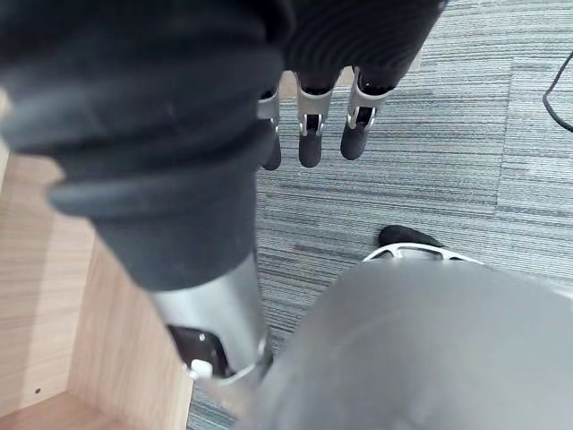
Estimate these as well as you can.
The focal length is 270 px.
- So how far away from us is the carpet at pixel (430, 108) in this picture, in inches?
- 22.6 inches
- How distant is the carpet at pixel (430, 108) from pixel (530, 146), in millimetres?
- 195 millimetres
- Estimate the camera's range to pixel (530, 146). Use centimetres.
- 50.6 centimetres
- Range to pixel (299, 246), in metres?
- 0.649 metres
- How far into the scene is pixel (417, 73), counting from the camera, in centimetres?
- 59.0 centimetres
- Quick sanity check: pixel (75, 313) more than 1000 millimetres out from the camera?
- No
